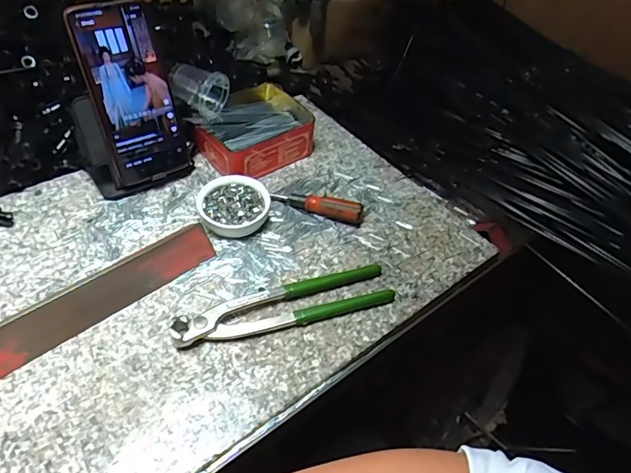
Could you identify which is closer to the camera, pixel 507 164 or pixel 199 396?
pixel 199 396

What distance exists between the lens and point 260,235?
1.589ft

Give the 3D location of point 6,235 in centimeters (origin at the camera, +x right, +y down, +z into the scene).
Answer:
(-30.0, -0.1, 45.2)

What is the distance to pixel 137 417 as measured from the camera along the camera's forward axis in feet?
1.145

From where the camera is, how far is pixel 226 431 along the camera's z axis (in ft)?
1.139

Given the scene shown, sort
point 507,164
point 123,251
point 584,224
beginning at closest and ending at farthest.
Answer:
point 123,251 < point 584,224 < point 507,164

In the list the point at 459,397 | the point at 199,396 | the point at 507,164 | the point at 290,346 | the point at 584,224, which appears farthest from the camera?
the point at 459,397

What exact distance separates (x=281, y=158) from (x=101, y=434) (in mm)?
337

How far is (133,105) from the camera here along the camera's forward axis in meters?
0.467

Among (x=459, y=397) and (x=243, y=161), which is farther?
(x=459, y=397)

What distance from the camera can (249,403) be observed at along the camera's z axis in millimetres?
364

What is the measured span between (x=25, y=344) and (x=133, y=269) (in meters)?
0.100

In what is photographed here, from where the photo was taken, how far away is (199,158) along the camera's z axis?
555 mm

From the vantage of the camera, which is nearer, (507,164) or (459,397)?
(507,164)

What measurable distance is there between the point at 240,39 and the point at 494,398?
78.0 cm

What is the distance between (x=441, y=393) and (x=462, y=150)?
19.19 inches

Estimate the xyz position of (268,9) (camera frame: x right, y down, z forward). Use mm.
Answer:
(-75, -361, 742)

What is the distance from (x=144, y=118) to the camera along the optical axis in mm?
477

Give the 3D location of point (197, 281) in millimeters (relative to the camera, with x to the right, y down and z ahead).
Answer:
(-111, 42, 436)

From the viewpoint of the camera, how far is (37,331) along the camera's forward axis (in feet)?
1.229

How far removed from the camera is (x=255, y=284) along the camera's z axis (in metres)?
0.440

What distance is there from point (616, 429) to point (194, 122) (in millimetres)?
1249

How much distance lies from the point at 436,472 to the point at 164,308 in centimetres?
25.6
